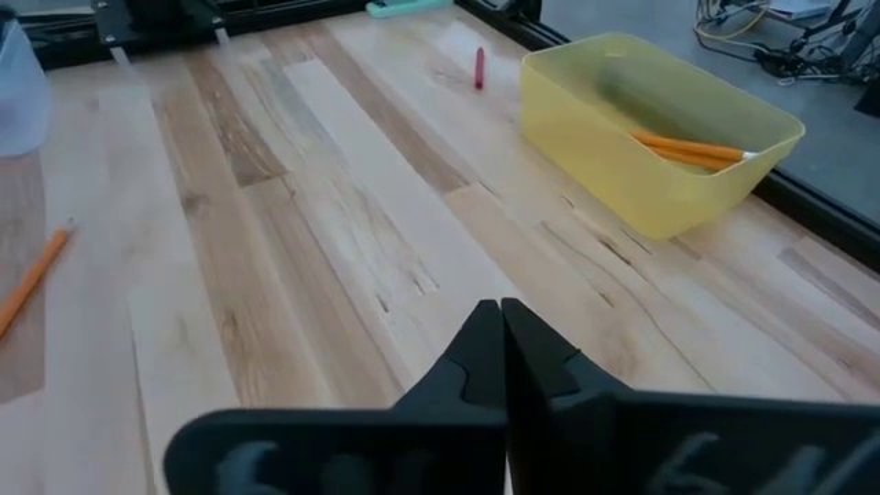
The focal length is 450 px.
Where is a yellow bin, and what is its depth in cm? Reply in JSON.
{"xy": [607, 87], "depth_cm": 44.0}
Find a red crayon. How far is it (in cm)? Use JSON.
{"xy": [481, 54], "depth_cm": 51.2}
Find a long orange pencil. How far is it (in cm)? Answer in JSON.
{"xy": [57, 242], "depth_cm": 30.8}
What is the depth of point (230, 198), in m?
0.345
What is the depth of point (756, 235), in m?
0.335
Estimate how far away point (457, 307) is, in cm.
28.5
